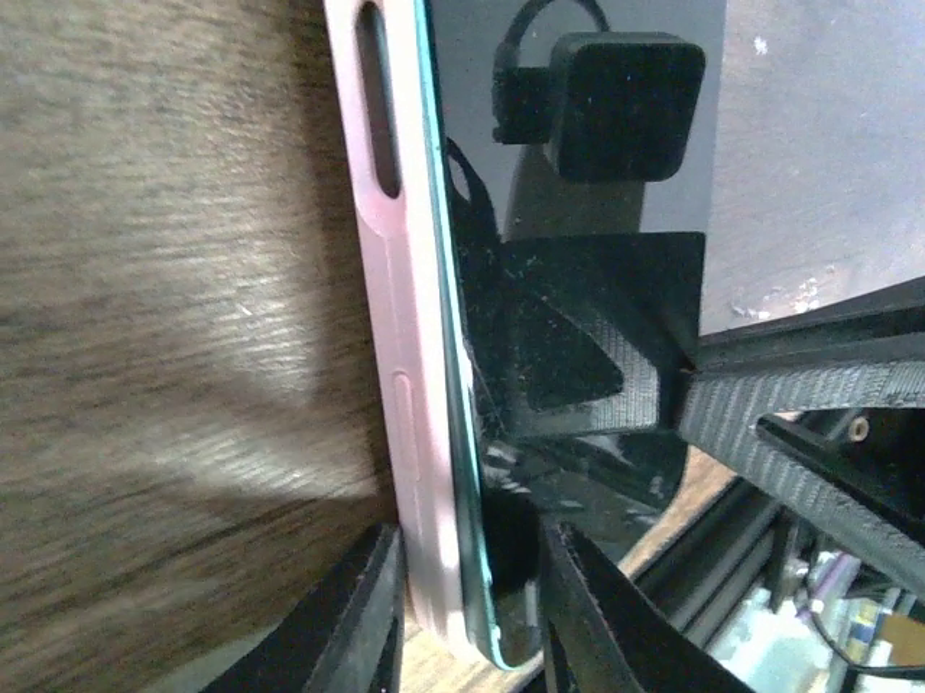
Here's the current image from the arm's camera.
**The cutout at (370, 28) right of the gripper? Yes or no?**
no

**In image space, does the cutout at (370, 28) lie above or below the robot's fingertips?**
above

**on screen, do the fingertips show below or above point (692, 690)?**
above

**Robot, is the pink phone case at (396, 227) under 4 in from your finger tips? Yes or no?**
yes

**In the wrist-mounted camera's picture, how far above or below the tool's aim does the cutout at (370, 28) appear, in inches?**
up by 3.1

